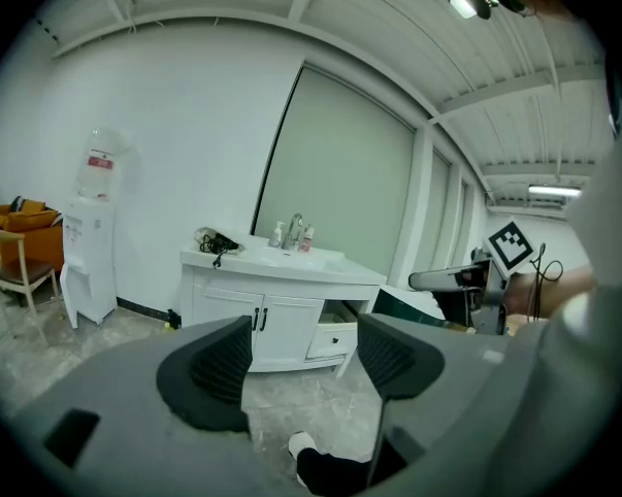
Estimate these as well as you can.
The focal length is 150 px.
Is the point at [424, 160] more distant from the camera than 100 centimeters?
yes
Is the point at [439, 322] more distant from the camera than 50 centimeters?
yes
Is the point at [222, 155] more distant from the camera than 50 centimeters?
yes
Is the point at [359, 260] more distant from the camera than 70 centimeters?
yes
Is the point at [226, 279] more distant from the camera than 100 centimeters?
no
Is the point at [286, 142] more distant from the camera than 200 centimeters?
no
